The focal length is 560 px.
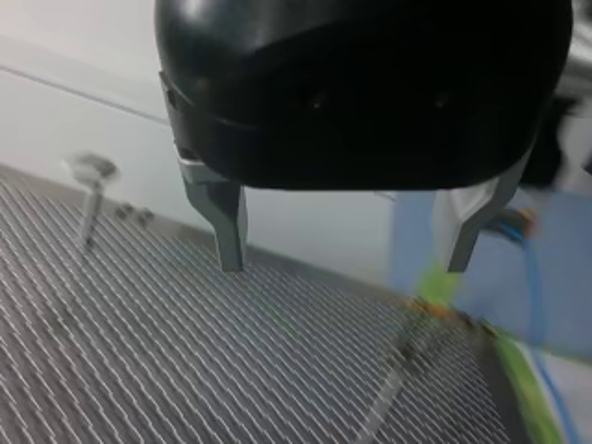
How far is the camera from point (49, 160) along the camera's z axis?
126.7cm

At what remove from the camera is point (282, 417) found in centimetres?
49.9

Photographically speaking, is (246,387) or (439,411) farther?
(439,411)

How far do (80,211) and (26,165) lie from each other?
2.015ft

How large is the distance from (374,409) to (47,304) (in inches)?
13.28

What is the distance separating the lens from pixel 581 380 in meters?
0.786

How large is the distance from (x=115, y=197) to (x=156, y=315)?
30.62 inches

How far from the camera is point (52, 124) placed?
123.8 centimetres

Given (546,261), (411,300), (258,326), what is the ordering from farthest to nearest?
(546,261) → (411,300) → (258,326)

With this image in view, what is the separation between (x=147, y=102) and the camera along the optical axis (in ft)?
4.162

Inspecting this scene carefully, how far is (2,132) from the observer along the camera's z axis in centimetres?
124.4

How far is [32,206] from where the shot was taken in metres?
0.728

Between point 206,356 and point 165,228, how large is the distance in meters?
0.292

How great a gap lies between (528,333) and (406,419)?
520 mm

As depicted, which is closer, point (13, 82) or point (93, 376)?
point (93, 376)

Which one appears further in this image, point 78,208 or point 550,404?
point 78,208

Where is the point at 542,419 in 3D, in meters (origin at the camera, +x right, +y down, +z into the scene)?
(0.285, 0.228, 0.644)

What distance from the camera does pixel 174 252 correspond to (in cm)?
73.4

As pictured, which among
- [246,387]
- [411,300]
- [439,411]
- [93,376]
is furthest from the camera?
[411,300]

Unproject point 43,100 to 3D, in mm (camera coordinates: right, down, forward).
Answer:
(-540, -259, 1219)

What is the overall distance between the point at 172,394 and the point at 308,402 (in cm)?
13.0

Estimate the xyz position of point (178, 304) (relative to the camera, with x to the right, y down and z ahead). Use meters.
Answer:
(-0.130, 0.091, 0.622)

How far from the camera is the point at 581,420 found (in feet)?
2.223
